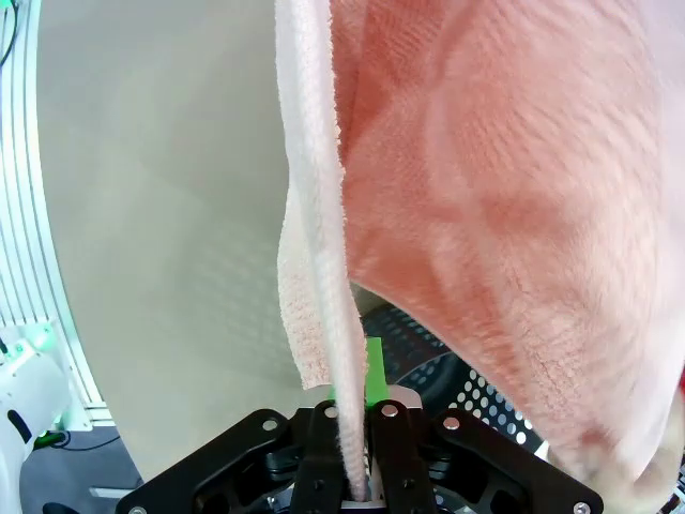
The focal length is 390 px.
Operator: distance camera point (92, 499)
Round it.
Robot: Around 165cm
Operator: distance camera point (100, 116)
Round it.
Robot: Around 38cm
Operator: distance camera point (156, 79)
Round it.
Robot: Around 38cm
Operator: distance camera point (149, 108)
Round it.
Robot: Around 39cm
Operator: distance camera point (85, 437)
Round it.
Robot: Around 153cm
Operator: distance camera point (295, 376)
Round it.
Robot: Around 52cm
